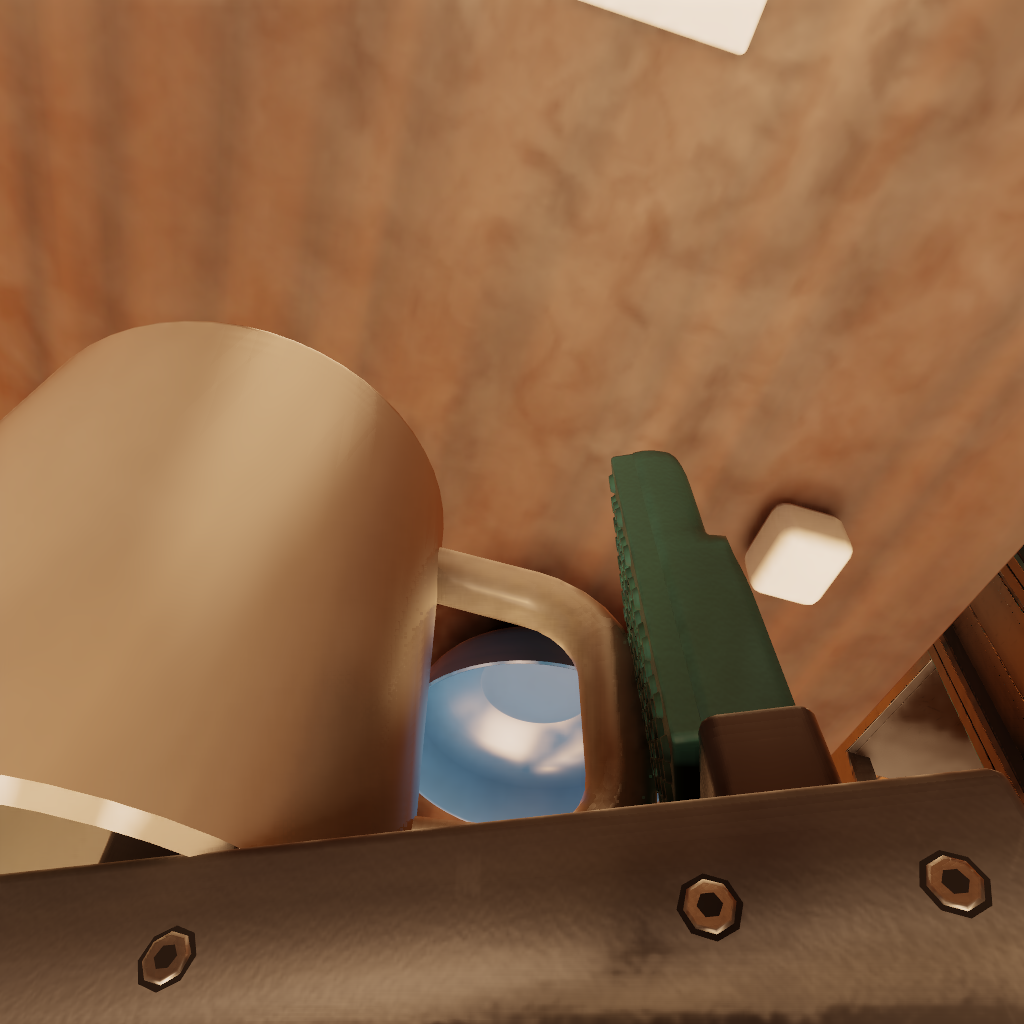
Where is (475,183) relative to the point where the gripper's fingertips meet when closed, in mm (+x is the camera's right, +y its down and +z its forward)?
(-13, -154, 204)

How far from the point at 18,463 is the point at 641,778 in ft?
0.310

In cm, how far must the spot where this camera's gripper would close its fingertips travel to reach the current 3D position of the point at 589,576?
34.1

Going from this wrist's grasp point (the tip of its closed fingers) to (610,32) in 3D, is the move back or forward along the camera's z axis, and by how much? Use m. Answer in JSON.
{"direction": "forward", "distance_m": 0.166}

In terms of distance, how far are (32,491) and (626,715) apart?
8.8 centimetres

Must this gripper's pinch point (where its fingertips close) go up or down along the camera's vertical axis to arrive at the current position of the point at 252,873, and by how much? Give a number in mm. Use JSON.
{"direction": "down", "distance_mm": 22}

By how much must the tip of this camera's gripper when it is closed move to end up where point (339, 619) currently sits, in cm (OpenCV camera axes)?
(-1.9, 0.5, -3.3)

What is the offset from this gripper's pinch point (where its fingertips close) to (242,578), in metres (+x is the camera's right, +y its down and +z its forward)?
(-0.029, -0.001, -0.041)

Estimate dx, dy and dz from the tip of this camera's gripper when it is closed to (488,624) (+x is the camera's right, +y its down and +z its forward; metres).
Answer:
(-0.012, 0.066, 0.369)

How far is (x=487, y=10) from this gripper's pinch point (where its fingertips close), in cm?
26.3

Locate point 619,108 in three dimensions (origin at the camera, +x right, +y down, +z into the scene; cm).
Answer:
(4.4, -16.7, 31.3)

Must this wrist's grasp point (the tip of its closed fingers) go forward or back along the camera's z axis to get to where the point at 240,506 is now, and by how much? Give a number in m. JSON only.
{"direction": "back", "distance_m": 0.033}

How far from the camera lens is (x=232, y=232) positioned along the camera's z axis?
1.171 ft

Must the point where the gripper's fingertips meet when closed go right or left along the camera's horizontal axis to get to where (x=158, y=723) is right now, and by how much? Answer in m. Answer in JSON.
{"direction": "left", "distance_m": 0.030}

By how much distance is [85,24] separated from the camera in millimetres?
310

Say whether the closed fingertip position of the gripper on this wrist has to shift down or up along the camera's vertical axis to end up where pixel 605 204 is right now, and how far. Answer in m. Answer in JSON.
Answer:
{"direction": "up", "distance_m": 0.145}

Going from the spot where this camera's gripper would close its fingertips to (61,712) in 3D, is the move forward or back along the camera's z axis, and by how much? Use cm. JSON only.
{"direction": "back", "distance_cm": 6.3}

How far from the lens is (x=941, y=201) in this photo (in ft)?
1.062

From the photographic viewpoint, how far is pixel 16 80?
32.5cm

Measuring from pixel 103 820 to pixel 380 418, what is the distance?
84mm
